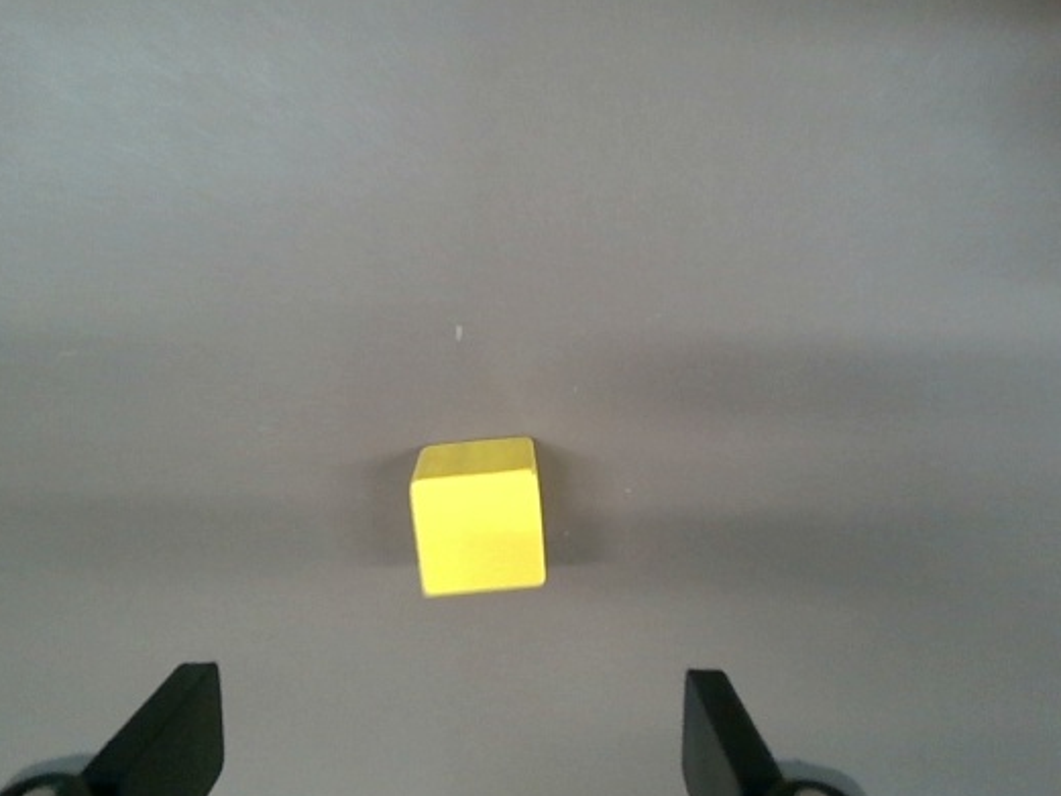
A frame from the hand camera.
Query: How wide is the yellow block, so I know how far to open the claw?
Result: 52 millimetres
